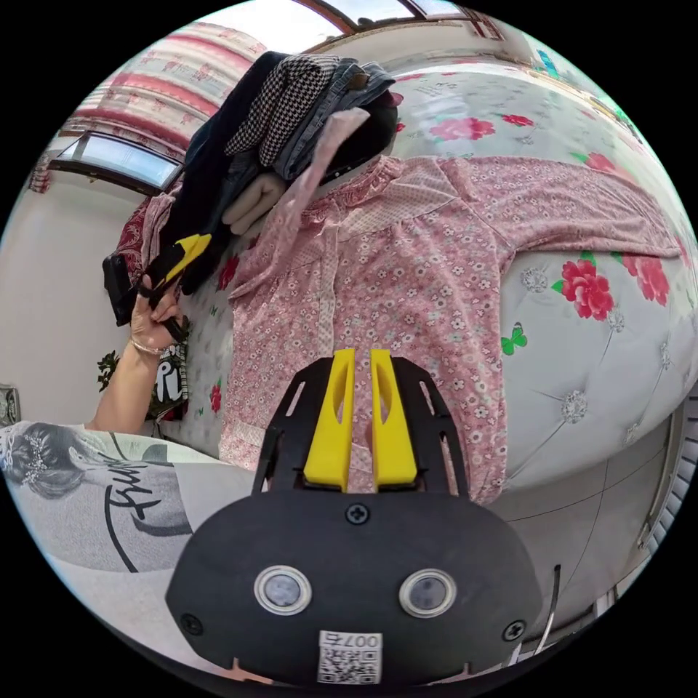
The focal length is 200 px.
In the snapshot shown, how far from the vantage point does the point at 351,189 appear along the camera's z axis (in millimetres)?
289

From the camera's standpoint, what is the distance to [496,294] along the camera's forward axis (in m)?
0.178

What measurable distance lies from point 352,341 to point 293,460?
21.1cm

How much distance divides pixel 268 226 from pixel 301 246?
13.7cm

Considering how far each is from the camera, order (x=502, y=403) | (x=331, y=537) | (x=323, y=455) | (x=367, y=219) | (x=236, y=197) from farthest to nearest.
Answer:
1. (x=236, y=197)
2. (x=367, y=219)
3. (x=502, y=403)
4. (x=323, y=455)
5. (x=331, y=537)

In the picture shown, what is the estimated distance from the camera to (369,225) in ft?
0.904

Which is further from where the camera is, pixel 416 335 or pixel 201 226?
pixel 201 226

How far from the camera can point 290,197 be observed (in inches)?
12.88

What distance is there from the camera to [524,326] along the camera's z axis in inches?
6.57

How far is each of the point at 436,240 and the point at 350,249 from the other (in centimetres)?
12.5

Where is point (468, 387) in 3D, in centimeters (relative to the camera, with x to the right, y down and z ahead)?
(11.6, 3.1, 17.9)

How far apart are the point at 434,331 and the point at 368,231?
0.186 meters

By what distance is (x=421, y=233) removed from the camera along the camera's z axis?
8.85 inches

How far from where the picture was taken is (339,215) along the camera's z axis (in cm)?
30.8

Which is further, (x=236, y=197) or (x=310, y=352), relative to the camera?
(x=236, y=197)

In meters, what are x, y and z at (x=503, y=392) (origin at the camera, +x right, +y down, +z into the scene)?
(0.153, 0.037, 0.168)

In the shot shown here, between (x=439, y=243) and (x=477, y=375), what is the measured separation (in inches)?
6.41

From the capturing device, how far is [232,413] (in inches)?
15.42

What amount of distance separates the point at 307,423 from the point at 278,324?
29.5cm

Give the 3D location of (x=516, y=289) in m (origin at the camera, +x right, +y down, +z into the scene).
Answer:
(0.183, -0.073, 0.174)

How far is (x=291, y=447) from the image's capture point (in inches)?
2.64

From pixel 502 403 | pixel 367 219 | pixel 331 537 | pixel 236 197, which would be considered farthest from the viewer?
pixel 236 197

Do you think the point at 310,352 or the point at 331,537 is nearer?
the point at 331,537
